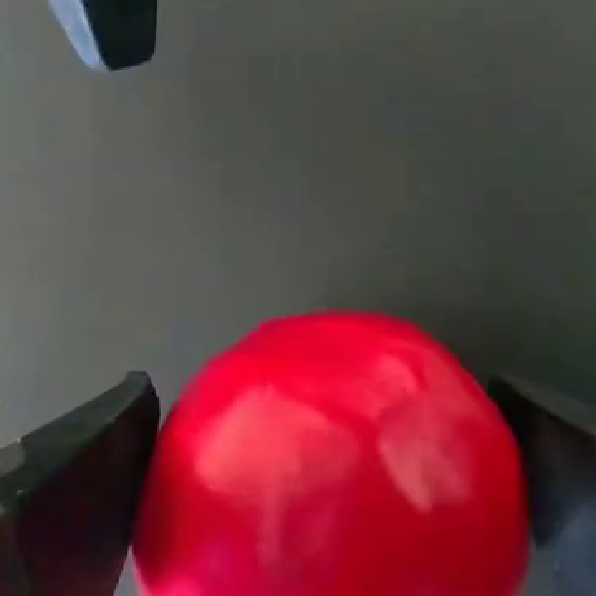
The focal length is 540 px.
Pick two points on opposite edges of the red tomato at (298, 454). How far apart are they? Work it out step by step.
Physical size ≈ 5.6 cm
Opposite edges: (156, 454), (517, 454)
Size in pixels = 517 - 156 = 361 px
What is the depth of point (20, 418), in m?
0.132
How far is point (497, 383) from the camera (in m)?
0.103
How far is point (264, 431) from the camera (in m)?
0.076
